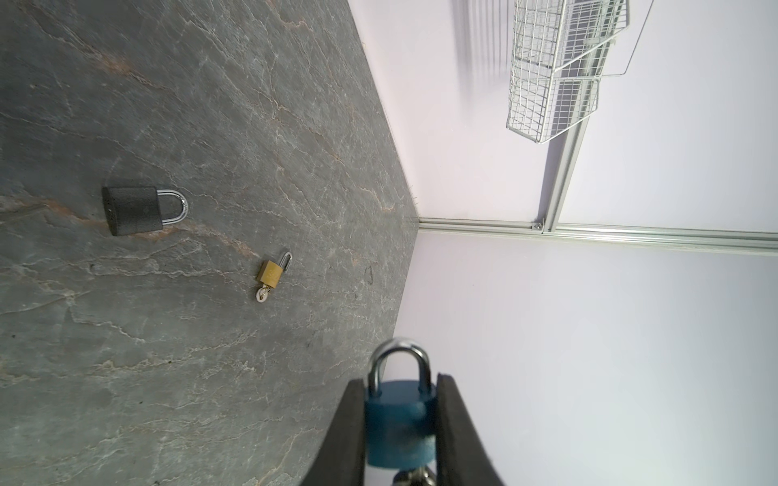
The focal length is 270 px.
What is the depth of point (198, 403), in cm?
26.0
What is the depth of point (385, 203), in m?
0.64
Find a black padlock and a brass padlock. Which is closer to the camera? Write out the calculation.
Black padlock: pixel (133, 215), depth ≈ 19.6 cm
Brass padlock: pixel (271, 269), depth ≈ 32.1 cm
Compare the depths: 19.6 < 32.1
Closer: black padlock
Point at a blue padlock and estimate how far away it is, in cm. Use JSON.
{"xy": [401, 403], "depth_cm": 7.7}
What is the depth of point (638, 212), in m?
0.69
